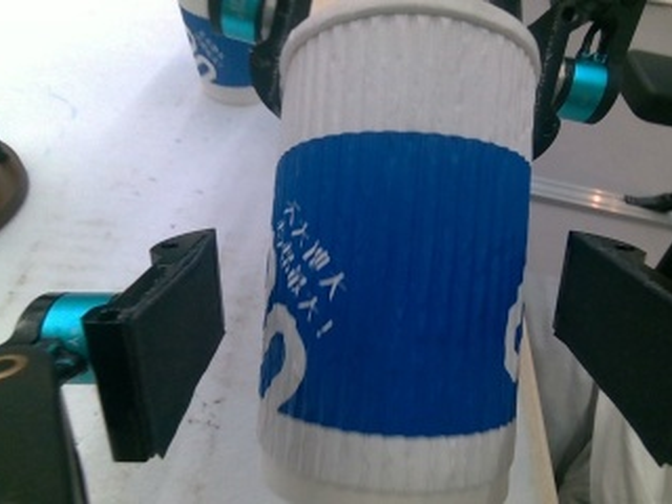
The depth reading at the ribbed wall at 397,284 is 7.7 centimeters.
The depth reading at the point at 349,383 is 7.9 centimeters.
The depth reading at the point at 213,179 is 30.1 centimeters.
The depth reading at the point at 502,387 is 8.4 centimeters.
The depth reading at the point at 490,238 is 8.0 centimeters.
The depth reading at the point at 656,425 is 7.3 centimeters.
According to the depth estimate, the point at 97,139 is 31.7 centimeters from the camera.
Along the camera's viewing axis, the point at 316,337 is 8.2 centimeters out.
